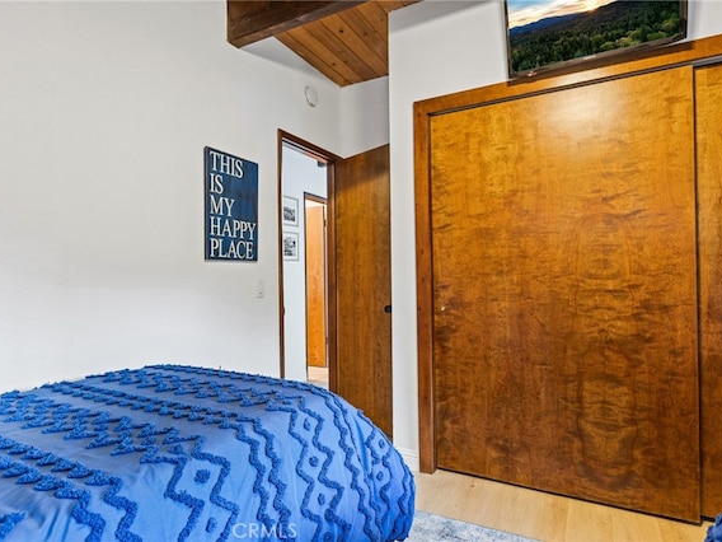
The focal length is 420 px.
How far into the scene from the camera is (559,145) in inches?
77.2

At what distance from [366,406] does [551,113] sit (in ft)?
7.02

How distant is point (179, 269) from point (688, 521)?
2.52 m

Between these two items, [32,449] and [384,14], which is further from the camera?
[384,14]

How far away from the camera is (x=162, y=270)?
77.3 inches

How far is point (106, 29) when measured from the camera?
1775 mm

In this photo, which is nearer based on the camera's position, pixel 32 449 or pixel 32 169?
pixel 32 449

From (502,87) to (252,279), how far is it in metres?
1.71

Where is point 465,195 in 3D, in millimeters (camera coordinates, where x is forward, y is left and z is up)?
(2189, -557, 401)

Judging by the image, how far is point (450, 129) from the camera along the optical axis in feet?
7.33

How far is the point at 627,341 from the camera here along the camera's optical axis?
1829mm

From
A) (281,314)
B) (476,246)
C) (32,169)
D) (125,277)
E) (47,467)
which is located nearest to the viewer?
(47,467)

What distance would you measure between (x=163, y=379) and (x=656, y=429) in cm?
201

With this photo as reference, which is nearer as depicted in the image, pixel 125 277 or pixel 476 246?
pixel 125 277

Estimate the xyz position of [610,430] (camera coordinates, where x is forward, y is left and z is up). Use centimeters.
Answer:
(186, -114, -73)

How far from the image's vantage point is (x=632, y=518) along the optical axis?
178 cm

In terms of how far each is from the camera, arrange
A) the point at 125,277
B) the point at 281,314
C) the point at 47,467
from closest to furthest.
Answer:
the point at 47,467 → the point at 125,277 → the point at 281,314

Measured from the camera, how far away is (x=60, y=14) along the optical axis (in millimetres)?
1627

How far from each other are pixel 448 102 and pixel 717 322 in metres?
1.60

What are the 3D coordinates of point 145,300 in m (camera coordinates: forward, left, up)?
(1.89, 0.96, -0.13)

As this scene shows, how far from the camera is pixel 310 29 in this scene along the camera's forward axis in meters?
2.52

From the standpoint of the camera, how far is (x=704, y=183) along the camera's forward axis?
1.71m

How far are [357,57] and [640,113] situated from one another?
181 cm
